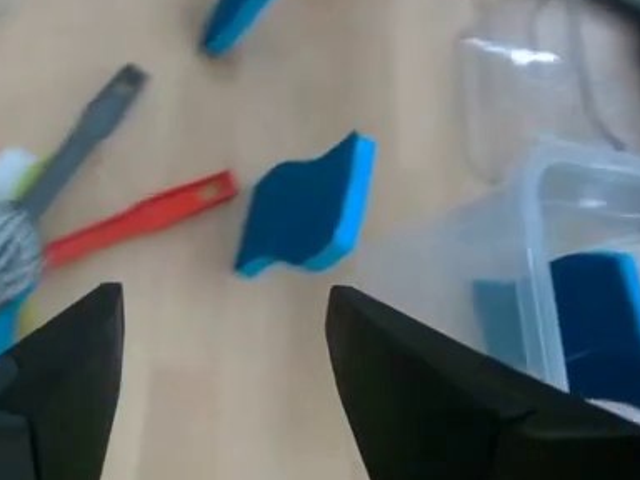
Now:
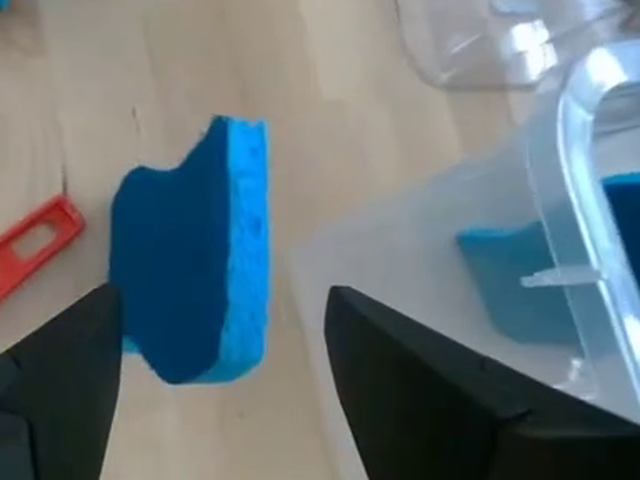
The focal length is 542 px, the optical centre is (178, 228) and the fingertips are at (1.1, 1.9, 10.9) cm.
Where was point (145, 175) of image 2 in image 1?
[287, 167]
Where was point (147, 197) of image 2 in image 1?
[286, 180]
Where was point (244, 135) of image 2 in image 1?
[364, 145]
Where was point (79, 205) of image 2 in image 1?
[237, 180]
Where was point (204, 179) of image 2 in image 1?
[331, 171]
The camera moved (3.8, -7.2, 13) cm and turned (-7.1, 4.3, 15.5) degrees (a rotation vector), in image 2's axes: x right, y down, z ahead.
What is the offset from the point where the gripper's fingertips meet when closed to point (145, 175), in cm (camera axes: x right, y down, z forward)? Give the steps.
Match in image 1: (287, 167)
Lens distortion: small
Corrected for the turn = (287, 167) rotated by (7.1, -4.3, -15.5) degrees = (218, 77)
Disparity in y = 77 − 175 = -98 px
Pixels from centre = 77 − 228 = -151 px
Depth = (focal length × move down − pixels from centre × move ahead) / disparity = (542 × (-7.2) − (-151) × 13) / (-98) = (-3902.4 − (-1963)) / (-98) = -1939.4 / (-98) = 19.8 cm
Right of the camera = (x − centre x) × depth / focal length = (145 − 178) × 19.8 / 542 = -1.2 cm
Down from the camera = (y − centre y) × depth / focal length = (175 − 228) × 19.8 / 542 = -1.9 cm
Offset = (right, down, depth) − fingertips = (-1.2, -1.9, 19.8) − (1.1, 1.9, 10.9) = (-2.3, -3.8, 8.9) cm
Is that point where the fingertips would close? no
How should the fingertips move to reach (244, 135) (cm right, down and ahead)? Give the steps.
Match in image 1: (364, 145)
Lens distortion: small
Corrected for the turn = (364, 145) rotated by (7.1, -4.3, -15.5) degrees = (287, 35)
Disparity in y = 35 − 135 = -100 px
Pixels from centre = 35 − 228 = -193 px
Depth = (focal length × move down − pixels from centre × move ahead) / disparity = (542 × (-7.2) − (-193) × 13) / (-100) = (-3902.4 − (-2509)) / (-100) = -1393.4 / (-100) = 13.9 cm
Right of the camera = (x − centre x) × depth / focal length = (244 − 178) × 13.9 / 542 = 1.7 cm
Down from the camera = (y − centre y) × depth / focal length = (135 − 228) × 13.9 / 542 = -2.4 cm
Offset = (right, down, depth) − fingertips = (1.7, -2.4, 13.9) − (1.1, 1.9, 10.9) = (0.6, -4.3, 3.0) cm
Is that point where the fingertips would close? no
